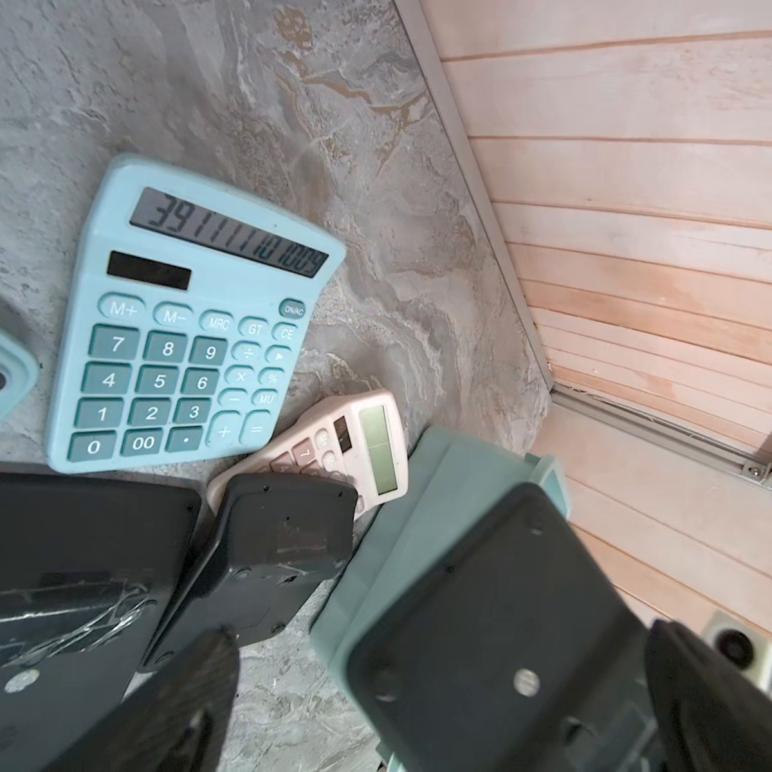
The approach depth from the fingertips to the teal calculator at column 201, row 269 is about 6 inches.
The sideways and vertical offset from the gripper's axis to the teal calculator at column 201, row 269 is 4 inches to the left and 2 inches up.
